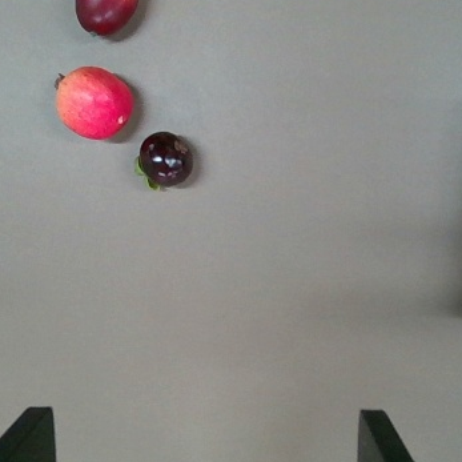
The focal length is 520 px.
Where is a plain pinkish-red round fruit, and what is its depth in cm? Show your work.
Position in the image: (93, 99)
Opposite edges: (56, 103), (132, 103)
Span in the image = 132 − 56 = 76 px
Actual span ≈ 7.9 cm
Distance from the camera = focal length × actual span / span in the image = 520 × 7.9 / 76 = 54.1 cm
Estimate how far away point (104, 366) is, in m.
0.66
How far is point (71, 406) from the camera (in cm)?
67.2
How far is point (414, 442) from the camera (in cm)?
63.9
